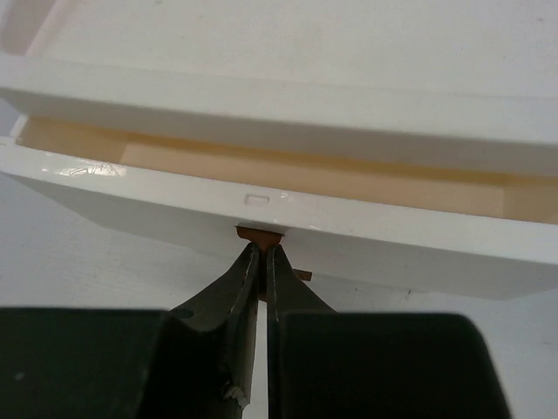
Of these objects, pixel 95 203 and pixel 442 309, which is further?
pixel 442 309

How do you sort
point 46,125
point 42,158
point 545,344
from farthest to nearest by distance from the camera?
point 545,344, point 46,125, point 42,158

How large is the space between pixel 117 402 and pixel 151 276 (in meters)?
0.358

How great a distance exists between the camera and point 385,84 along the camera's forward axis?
124 mm

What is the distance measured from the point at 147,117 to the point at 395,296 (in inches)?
10.91

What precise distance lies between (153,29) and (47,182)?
7.8 cm

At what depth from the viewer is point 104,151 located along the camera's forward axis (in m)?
0.202

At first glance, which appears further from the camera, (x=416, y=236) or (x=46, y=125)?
(x=46, y=125)

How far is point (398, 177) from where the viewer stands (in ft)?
0.633

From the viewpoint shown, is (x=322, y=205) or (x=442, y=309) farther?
(x=442, y=309)

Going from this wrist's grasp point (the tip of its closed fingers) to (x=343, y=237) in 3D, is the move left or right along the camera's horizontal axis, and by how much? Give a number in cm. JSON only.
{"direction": "right", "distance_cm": 2.8}

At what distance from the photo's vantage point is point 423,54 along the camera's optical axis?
12.5 cm

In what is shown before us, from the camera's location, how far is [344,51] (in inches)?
5.13

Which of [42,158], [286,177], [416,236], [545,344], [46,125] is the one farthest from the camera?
[545,344]

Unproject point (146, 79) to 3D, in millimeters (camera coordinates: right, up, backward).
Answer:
(-49, 49, -124)

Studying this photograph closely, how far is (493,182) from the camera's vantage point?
7.24 inches

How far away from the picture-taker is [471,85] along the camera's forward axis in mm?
119

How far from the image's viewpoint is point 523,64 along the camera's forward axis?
0.391 feet

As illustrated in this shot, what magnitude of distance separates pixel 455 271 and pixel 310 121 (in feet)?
0.269

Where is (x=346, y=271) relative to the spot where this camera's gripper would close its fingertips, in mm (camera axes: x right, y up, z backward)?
(40, -13, -24)

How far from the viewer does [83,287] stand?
0.365 m

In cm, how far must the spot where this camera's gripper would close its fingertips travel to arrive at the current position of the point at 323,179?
6.9

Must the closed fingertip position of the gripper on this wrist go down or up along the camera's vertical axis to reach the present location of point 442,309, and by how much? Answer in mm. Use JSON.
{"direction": "down", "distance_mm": 71}

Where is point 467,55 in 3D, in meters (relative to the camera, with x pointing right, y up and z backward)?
(0.069, 0.058, -0.123)

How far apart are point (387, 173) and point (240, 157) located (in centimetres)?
8.8

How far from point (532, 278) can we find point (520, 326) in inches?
8.98

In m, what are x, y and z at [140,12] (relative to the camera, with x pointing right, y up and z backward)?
(-0.061, 0.089, -0.150)
